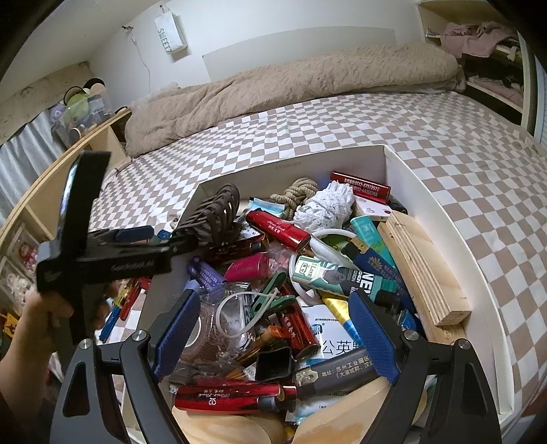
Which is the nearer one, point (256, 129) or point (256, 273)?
point (256, 273)

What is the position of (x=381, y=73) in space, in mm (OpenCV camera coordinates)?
(459, -704, 627)

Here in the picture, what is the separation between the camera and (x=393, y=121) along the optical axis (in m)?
0.503

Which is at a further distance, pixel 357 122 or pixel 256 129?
pixel 256 129

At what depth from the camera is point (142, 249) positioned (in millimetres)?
143

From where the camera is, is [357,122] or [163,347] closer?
[163,347]

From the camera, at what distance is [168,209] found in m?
0.494

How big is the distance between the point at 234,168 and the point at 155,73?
113.4 cm

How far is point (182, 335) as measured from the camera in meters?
0.082

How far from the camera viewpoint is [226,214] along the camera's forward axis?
22.2cm

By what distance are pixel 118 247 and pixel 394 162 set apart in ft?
0.981

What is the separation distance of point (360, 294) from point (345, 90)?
95.7cm

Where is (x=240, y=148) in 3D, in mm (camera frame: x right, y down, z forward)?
(-110, -270, 609)

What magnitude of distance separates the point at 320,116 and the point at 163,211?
59.3 cm

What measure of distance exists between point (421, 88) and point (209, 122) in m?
1.048

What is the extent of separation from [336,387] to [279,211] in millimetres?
181

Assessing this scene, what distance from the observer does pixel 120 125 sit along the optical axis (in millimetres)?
931

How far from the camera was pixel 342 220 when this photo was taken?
0.214 meters

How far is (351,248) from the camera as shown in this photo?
0.537ft

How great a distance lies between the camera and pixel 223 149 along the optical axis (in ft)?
2.095

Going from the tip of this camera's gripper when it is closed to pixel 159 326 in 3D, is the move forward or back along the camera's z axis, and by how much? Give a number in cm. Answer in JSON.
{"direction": "back", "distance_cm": 5.6}

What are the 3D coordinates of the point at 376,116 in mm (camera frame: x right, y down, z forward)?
(326, -383, 548)

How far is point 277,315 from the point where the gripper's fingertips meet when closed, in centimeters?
4.0

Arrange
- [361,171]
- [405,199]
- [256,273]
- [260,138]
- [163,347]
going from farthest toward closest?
[260,138] → [361,171] → [405,199] → [256,273] → [163,347]

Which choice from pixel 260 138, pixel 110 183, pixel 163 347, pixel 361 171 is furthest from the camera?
pixel 110 183

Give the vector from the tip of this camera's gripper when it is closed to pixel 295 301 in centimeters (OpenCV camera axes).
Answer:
(1.5, 1.5, 3.2)

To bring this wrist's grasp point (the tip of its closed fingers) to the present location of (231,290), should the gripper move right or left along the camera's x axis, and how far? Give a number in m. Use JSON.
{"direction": "left", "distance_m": 0.038}
